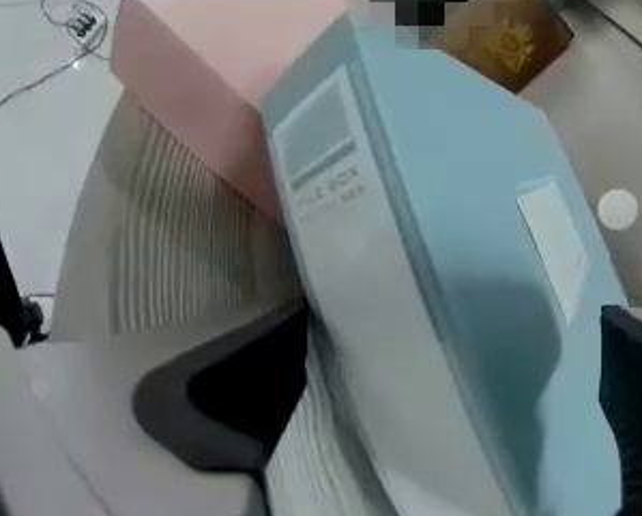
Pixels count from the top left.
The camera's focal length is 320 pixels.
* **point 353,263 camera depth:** 8.7 centimetres.
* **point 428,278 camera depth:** 7.1 centimetres.
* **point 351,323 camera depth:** 9.0 centimetres.
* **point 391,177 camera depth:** 7.4 centimetres.
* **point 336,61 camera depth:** 8.5 centimetres.
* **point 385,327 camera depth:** 8.1 centimetres.
